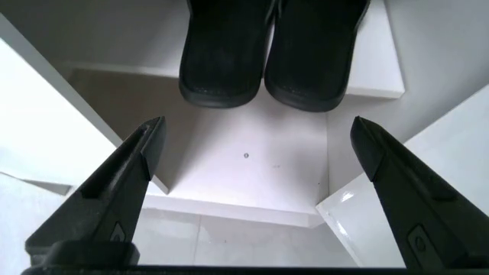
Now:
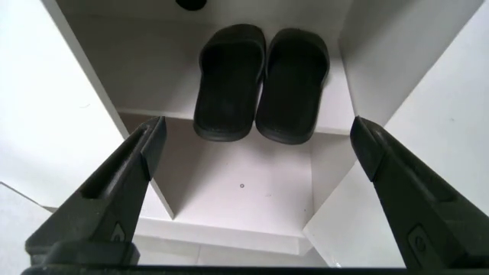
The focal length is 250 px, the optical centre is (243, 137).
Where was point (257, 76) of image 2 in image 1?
[267, 14]
